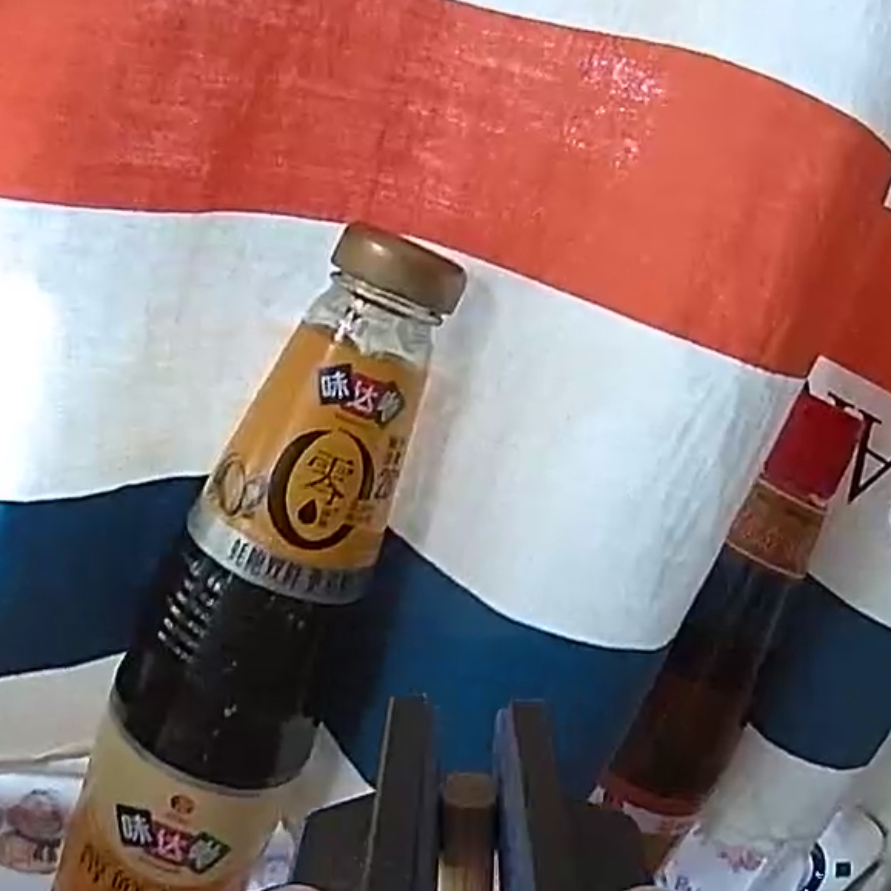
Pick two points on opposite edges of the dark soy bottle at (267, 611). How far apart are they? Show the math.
Actual size ≈ 4.6 cm
Endpoints: (160, 575), (331, 633)
Apparent size = sqrt((331 - 160)^2 + (633 - 575)^2) = 181 px
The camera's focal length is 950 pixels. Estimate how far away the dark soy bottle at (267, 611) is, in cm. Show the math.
Distance = focal length * actual size / apparent size = 950 * 4.6 / 181 = 24.1 cm
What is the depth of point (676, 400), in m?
0.21
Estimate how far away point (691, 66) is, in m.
0.19
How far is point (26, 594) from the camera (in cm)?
23.6
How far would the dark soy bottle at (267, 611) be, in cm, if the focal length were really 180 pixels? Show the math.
Distance = focal length * actual size / apparent size = 180 * 4.6 / 181 = 4.6 cm
